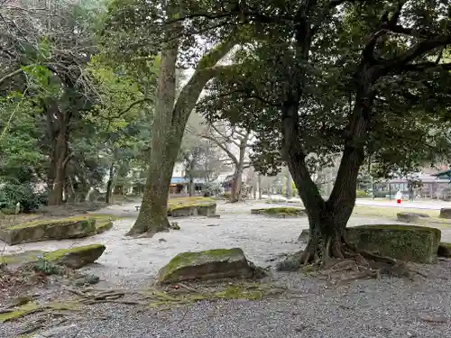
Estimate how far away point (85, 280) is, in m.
5.01
